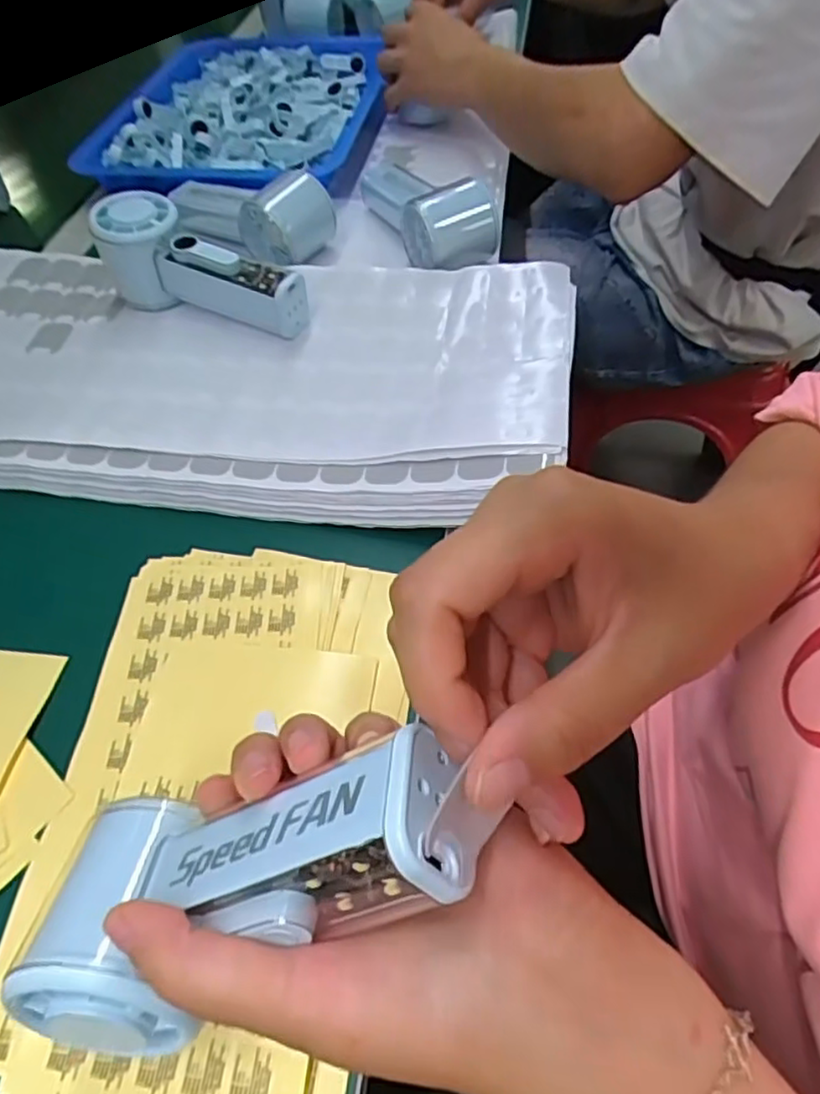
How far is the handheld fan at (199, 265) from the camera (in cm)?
44.7
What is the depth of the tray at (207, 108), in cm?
69.5
